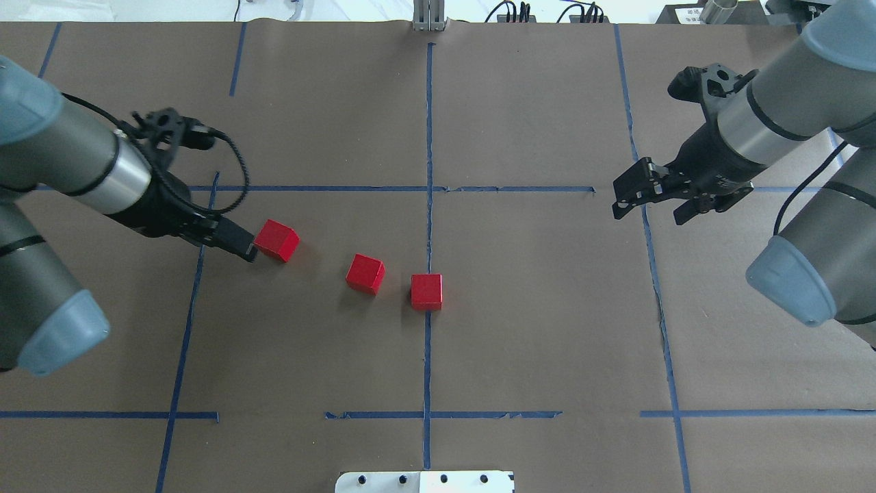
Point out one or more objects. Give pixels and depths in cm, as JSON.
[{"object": "aluminium frame post", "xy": [428, 15], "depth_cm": 99.0}, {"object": "metal cup", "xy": [714, 11], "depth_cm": 107.8}]
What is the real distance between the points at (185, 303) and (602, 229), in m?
0.74
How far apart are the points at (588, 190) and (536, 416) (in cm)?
41.8
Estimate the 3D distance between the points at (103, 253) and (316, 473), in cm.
54.1
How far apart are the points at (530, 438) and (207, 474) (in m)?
0.49
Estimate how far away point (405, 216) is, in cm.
87.9
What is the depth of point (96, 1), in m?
1.19
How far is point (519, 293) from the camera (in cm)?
82.6
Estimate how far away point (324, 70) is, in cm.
98.9
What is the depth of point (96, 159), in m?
0.43
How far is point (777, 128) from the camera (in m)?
0.42
